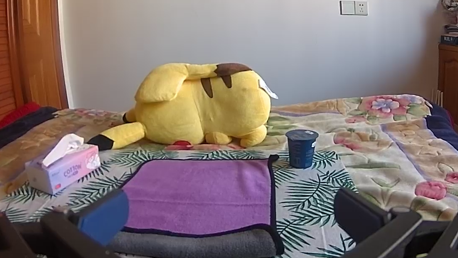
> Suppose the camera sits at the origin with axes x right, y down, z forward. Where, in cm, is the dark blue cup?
[13.4, 4.3, 60.8]
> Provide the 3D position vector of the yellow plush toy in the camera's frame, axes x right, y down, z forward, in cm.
[-10.7, -3.9, 83.4]
